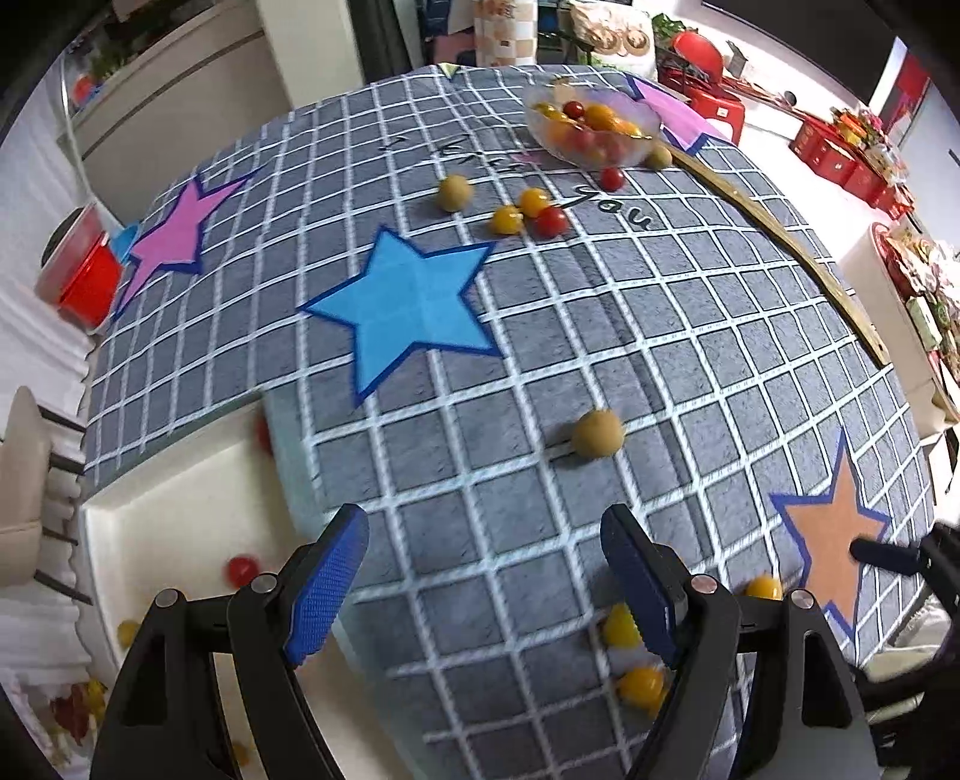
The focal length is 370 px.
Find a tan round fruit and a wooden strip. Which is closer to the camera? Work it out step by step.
Tan round fruit: at (598, 431), depth: about 16.6 cm
Wooden strip: at (751, 209), depth: about 24.2 cm
Comparison: 16.6 < 24.2
Closer to the camera: tan round fruit
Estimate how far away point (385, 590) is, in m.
0.162
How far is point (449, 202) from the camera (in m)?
0.231
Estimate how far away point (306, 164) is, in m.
0.285
